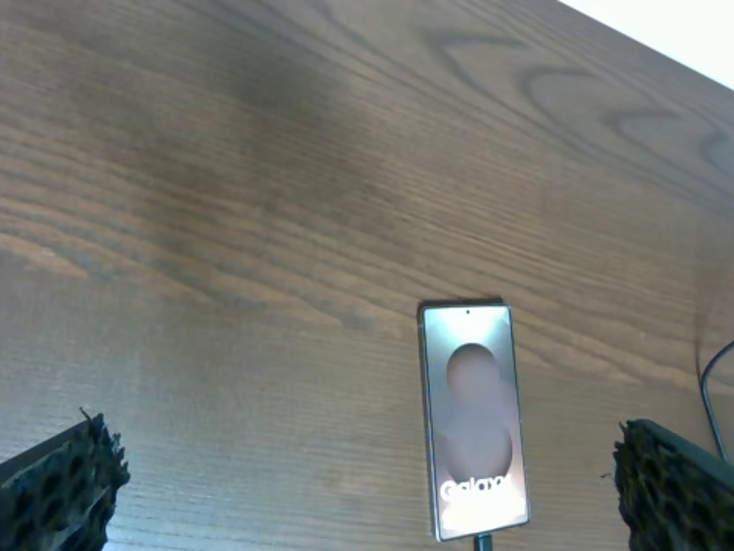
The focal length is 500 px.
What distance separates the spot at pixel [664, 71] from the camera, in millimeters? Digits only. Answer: 531
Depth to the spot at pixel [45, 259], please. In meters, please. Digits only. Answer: 0.278
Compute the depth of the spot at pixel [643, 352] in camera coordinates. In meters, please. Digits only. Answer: 0.450
